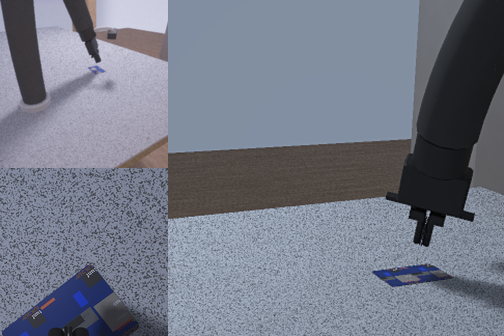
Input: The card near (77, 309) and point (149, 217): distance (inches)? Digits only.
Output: 3.1
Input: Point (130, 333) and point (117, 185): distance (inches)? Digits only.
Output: 3.9
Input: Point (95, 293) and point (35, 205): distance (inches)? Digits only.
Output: 3.0
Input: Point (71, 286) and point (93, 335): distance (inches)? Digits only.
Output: 1.4
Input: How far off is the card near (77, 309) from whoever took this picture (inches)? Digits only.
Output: 6.0
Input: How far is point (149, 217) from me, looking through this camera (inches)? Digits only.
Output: 5.7
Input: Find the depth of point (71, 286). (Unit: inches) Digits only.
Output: 5.9
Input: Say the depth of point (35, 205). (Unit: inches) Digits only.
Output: 6.0
